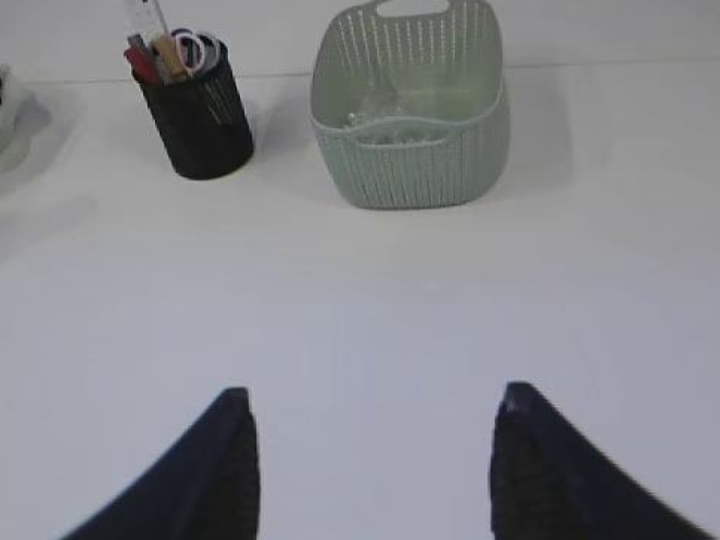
Operator: What's the depth to the point at (413, 184)?
Robot: approx. 575 millimeters
Operator: I'd like the distance from the camera to the point at (441, 425).
Robot: approx. 453 millimeters
Operator: What's the range from the camera to the point at (470, 132)?
Robot: approx. 540 millimeters
Operator: Give me the range from the camera to the point at (249, 388).
Robot: approx. 495 millimeters
Operator: Find the depth of the point at (614, 64).
Robot: approx. 701 millimeters
Operator: Please verify whether the lens is less than 200 millimeters from the point at (711, 272). Yes or no?
Robot: no
Operator: Depth of the point at (491, 311) from the viewer?
Robot: approx. 511 millimeters
